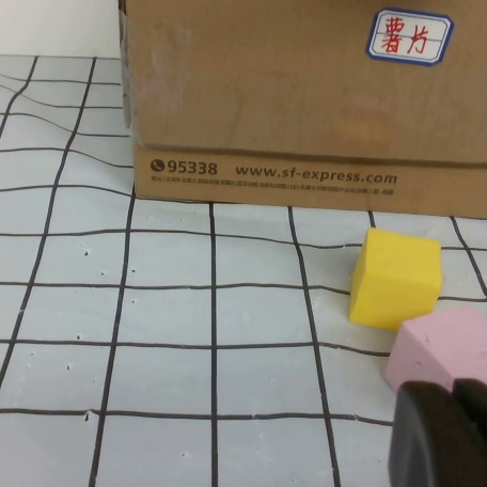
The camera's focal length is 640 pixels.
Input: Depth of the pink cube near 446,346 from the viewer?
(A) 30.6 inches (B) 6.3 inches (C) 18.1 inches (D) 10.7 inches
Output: (D)
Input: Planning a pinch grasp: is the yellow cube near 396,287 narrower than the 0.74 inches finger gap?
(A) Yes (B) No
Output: (B)
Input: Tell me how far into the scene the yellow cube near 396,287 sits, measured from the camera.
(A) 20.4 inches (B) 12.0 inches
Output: (B)
